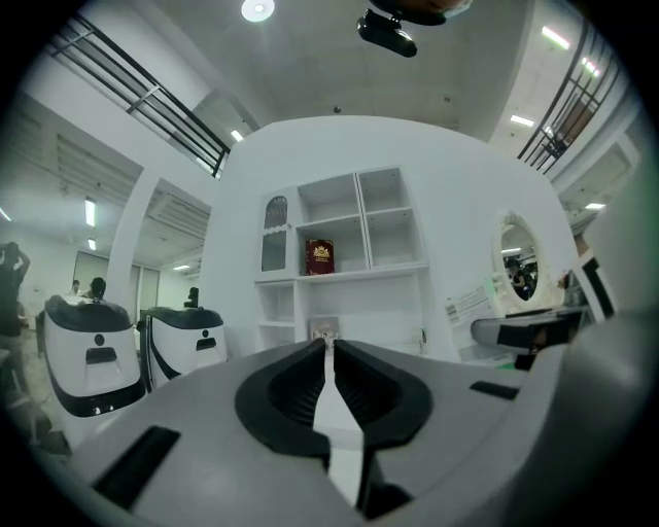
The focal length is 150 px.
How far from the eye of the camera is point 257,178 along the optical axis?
1591 mm

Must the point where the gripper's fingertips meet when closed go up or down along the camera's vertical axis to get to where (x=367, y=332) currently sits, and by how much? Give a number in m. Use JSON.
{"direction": "down", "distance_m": 0.394}

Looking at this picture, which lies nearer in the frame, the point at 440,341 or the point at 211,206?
the point at 440,341

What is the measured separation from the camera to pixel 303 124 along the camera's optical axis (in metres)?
1.647

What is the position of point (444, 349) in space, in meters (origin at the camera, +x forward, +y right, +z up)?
(0.562, 0.525, -0.396)

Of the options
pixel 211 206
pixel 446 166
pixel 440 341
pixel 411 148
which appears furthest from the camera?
pixel 211 206

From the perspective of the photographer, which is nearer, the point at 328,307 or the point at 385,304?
the point at 385,304

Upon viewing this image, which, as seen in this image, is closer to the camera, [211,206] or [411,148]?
[411,148]

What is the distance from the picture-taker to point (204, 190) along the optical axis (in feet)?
5.490

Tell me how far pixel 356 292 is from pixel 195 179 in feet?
7.785

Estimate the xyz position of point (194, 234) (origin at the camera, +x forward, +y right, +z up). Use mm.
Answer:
(2658, -2865, 613)

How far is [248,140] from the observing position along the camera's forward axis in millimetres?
2010

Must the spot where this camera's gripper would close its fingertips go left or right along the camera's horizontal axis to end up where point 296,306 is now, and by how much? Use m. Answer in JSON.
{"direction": "left", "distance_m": 0.195}

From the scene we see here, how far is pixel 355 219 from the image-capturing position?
882 millimetres

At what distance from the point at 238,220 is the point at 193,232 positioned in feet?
6.994

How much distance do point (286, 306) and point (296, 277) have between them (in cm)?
37.2

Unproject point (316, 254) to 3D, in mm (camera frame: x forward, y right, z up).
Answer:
(907, -75, 49)

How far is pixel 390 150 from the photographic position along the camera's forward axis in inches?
45.95

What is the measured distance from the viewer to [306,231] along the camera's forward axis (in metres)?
0.992

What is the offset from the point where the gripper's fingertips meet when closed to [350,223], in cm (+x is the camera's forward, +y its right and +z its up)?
(82.1, 12.1, 29.4)

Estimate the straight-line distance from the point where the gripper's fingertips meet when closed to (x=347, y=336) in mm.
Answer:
955

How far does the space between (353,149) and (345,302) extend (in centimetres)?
137.1

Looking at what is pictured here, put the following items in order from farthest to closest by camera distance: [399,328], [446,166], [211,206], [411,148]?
[211,206] → [411,148] → [446,166] → [399,328]

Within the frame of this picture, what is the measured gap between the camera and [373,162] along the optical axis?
1.184 m

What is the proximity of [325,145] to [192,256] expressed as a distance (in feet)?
17.111

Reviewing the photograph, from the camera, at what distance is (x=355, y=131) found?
134.2 cm

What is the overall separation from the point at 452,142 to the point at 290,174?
1.628 meters
